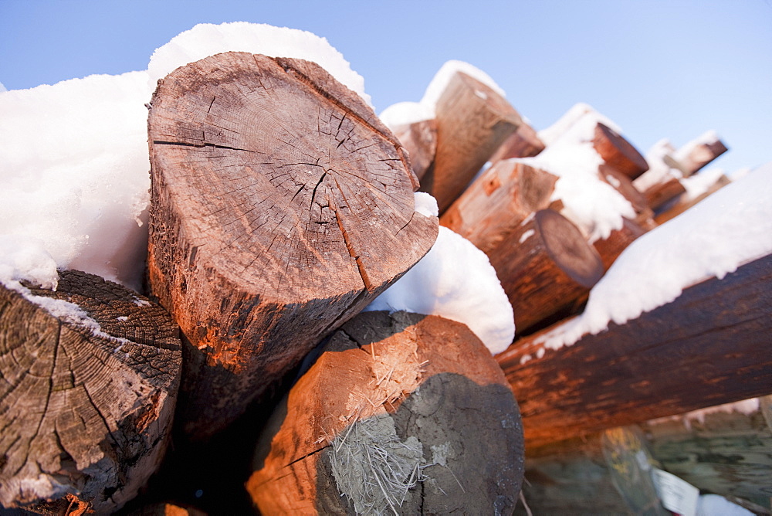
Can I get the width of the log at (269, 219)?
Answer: approximately 28.6 centimeters
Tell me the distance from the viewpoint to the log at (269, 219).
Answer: approximately 42.4 centimeters
